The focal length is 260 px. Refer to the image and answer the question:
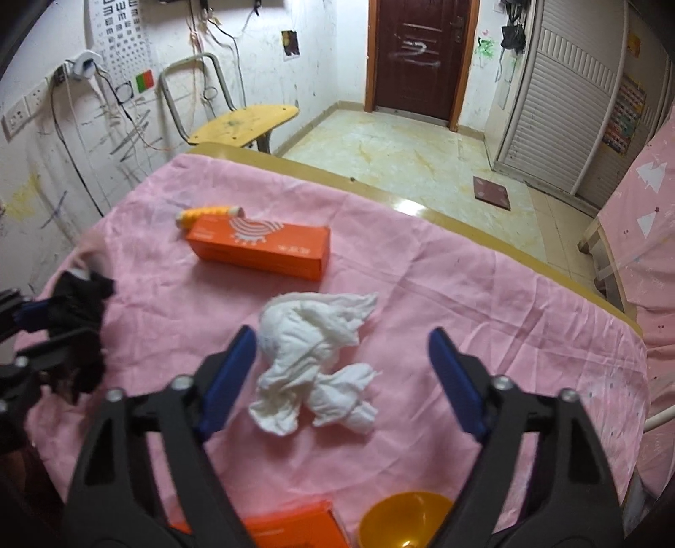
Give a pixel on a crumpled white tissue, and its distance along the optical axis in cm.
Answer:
(312, 354), 10.7 cm

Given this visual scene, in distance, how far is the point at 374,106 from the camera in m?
2.19

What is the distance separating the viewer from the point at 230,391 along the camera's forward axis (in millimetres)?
80

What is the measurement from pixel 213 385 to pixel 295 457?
0.06 metres

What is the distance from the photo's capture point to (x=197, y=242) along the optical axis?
147 mm

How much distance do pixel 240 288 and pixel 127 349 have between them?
93mm

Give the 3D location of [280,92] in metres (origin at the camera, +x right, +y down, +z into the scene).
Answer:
(-0.394, -1.108, 1.356)

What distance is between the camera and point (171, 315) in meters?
0.14

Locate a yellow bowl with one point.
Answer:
(405, 521)

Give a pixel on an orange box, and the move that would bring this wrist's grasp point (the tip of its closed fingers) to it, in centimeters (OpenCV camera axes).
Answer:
[262,249], offset (-4.6, -4.6, 1.1)

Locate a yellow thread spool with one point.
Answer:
(207, 213)

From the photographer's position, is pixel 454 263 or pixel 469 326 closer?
pixel 469 326

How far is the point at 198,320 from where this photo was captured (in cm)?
13.7

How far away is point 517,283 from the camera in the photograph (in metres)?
0.15

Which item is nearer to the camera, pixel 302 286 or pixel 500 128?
pixel 302 286

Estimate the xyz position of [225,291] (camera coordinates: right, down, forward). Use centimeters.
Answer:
(-7.2, 1.6, 15.0)

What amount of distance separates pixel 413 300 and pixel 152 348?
163 millimetres

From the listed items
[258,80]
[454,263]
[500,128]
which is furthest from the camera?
[500,128]

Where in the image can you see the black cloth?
(80, 308)

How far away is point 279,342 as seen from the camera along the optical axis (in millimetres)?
108

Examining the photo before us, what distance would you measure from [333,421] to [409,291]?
8.6 cm

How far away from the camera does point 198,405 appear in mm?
63
